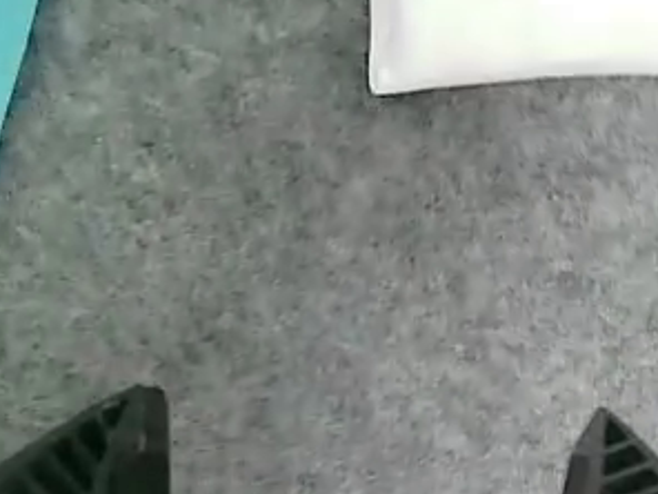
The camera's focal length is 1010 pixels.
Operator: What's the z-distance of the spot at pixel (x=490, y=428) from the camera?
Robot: About 0.236 m
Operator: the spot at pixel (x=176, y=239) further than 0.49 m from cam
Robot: No
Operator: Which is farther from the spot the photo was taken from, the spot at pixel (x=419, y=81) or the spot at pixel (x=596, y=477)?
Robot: The spot at pixel (x=419, y=81)
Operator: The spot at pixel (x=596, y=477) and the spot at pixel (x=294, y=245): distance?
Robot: About 0.111 m
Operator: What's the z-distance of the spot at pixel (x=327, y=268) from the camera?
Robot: About 0.220 m
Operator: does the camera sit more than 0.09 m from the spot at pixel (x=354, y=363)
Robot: Yes
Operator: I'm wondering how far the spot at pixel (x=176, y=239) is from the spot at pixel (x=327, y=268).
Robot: About 0.034 m
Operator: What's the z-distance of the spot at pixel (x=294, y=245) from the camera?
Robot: About 0.217 m
